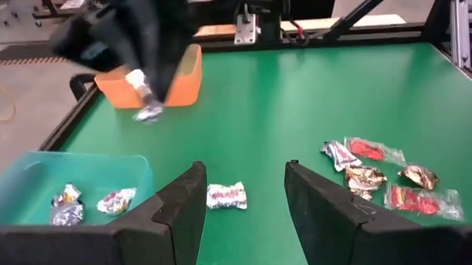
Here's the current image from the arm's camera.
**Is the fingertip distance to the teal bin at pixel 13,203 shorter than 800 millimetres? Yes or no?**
Yes

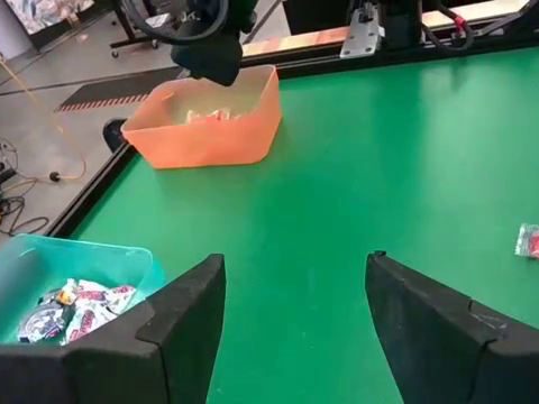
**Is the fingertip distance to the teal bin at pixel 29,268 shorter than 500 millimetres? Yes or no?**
Yes

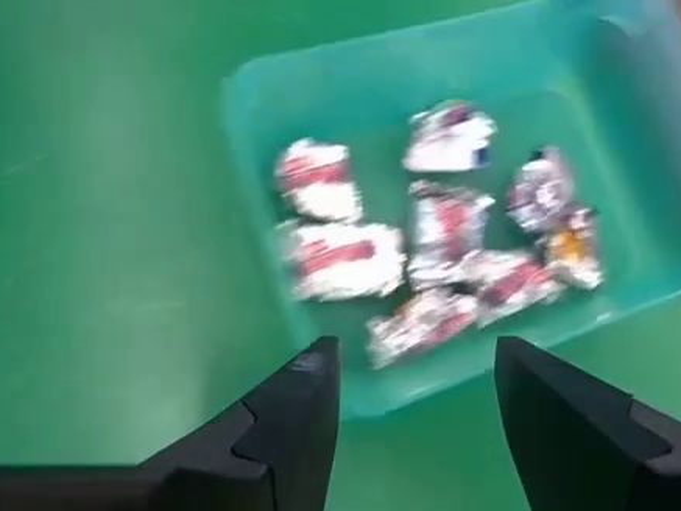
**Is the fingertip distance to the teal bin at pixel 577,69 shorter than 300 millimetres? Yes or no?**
Yes

